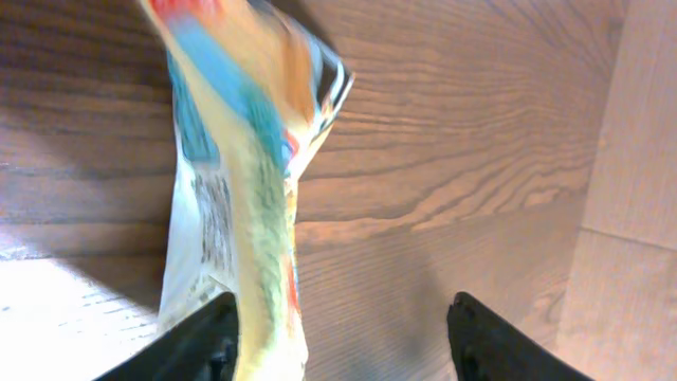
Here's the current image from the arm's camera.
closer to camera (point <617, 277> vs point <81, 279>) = point <81, 279>
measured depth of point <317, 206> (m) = 0.210
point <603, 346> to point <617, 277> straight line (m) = 0.125
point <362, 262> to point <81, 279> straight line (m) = 0.163
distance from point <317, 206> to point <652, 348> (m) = 0.659
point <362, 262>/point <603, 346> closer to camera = point <362, 262>
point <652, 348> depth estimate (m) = 0.546
